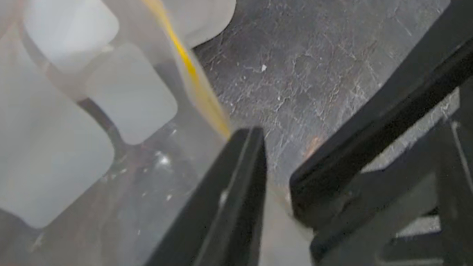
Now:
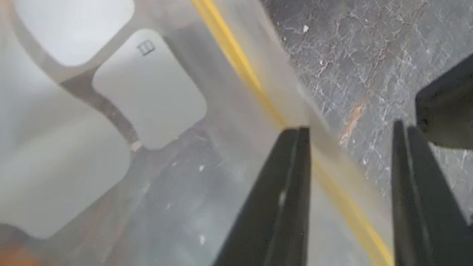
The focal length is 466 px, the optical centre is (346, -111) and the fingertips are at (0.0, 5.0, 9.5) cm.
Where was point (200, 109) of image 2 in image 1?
[171, 110]
